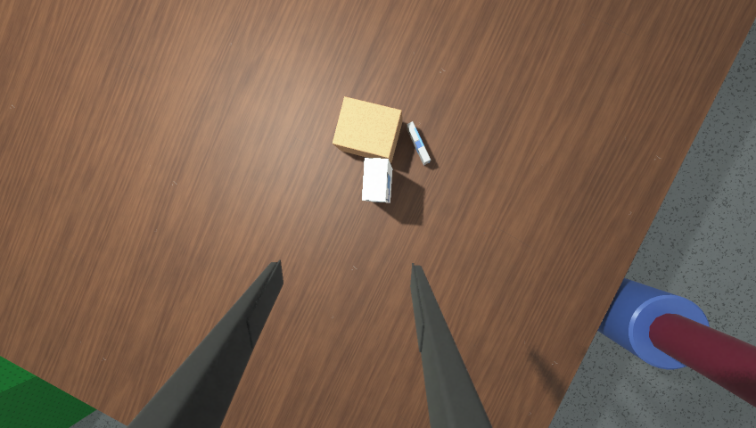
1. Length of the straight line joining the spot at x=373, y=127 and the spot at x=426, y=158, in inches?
3.0
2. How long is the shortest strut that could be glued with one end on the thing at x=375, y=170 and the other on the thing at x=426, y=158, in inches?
1.5
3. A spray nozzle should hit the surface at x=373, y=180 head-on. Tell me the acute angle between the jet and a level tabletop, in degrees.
90
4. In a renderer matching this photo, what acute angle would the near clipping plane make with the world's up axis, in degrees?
84
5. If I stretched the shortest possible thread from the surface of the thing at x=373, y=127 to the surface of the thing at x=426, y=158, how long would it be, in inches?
0.3
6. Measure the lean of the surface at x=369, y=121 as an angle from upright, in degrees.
90
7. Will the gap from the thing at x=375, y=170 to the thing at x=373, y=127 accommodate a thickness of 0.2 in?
yes
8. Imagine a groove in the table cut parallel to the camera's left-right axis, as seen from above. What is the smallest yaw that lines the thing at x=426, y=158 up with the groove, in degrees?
65
